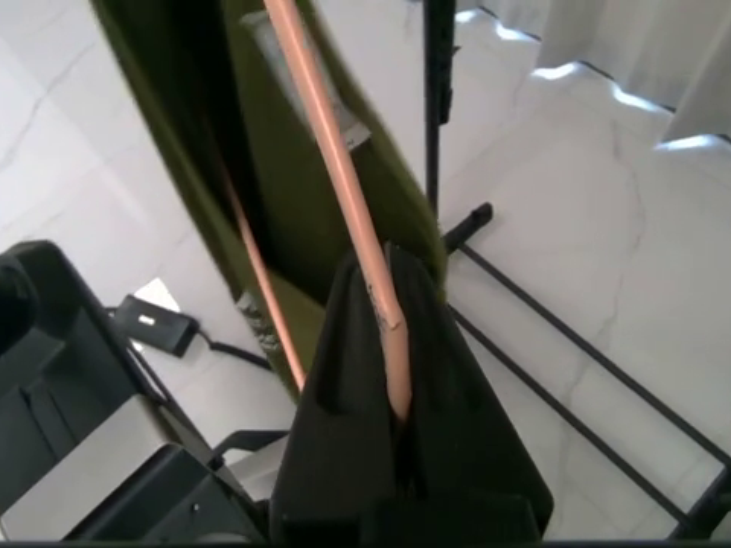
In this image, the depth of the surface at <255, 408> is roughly 1.1 metres.
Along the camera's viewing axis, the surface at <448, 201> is 1.3 metres out.
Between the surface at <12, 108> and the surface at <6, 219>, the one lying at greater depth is the surface at <12, 108>.
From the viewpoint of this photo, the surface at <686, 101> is 1.2 metres away.
